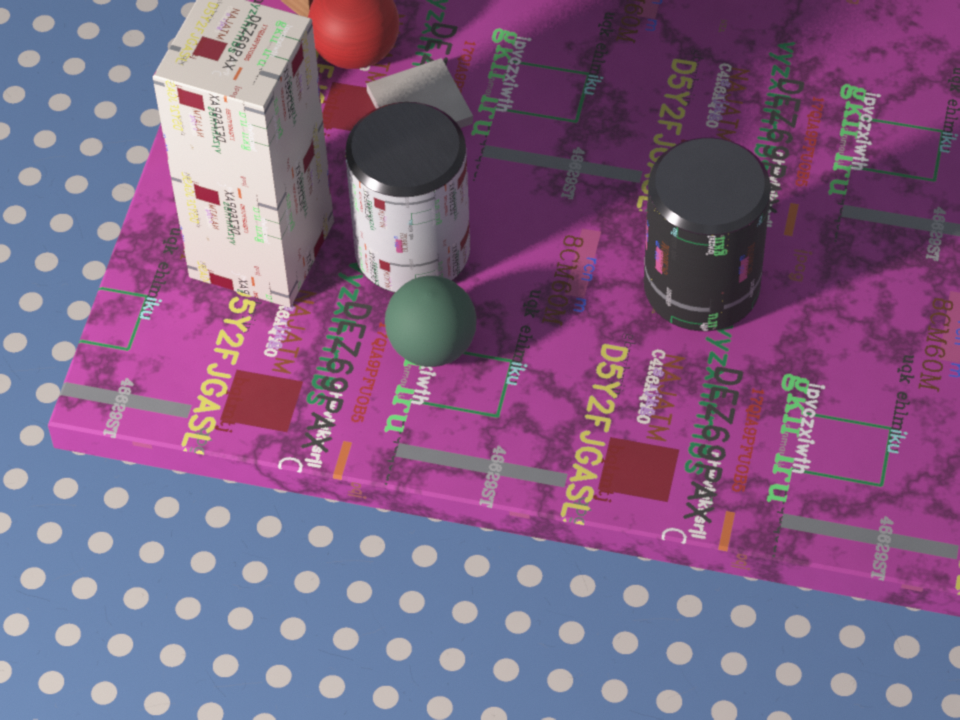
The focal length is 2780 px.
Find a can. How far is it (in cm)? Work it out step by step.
Pixel: (408, 194)
Edges: (400, 102), (417, 276)
Size in pixels = √((417 − 400)² + (276 − 102)²) = 175 px
Physical size ≈ 11.1 cm
Distance = focal length × physical size ÷ size in pixels = 2780 × 11.1 ÷ 175 = 176.3 cm
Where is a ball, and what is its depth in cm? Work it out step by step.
Pixel: (430, 321)
Edges: (385, 321), (475, 321)
Size in pixels = 475 − 385 = 90 px
Physical size ≈ 5.5 cm
Distance = focal length × physical size ÷ size in pixels = 2780 × 5.5 ÷ 90 = 169.9 cm
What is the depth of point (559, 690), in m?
2.570
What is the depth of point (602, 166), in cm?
182.7
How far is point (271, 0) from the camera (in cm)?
191.4
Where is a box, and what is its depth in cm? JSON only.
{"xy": [246, 146], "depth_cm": 164.0}
